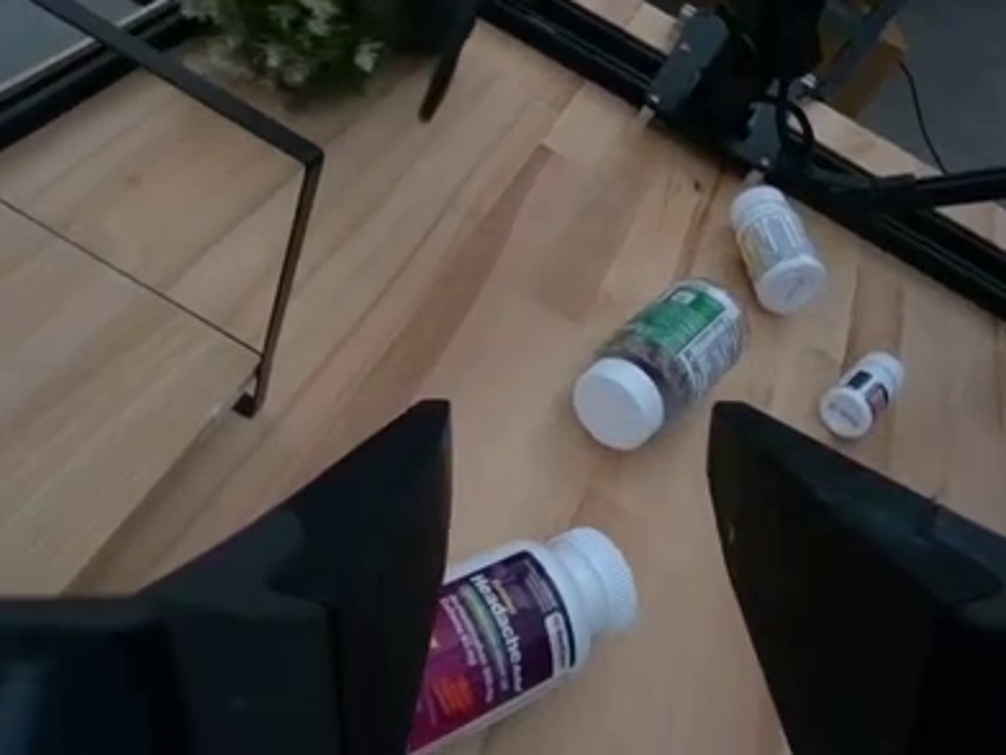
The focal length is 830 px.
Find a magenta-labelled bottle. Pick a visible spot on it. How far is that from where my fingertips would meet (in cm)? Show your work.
Where the fingertips would meet: pixel (593, 445), depth ≈ 11.0 cm
Magenta-labelled bottle: pixel (517, 612), depth ≈ 34.0 cm
Forward = object depth - fingertip depth = 34.0 - 11.0 = 23.0 cm
Right of the fingertips ≈ -1.0 cm
Down from the fingertips ≈ 10.9 cm
Straight-line distance = √(forward² + right² + down²) = √(23.0² + (-1.0)² + 10.9²) = 25.5 cm
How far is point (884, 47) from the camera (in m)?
2.509
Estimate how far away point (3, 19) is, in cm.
166.9
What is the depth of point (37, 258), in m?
0.387
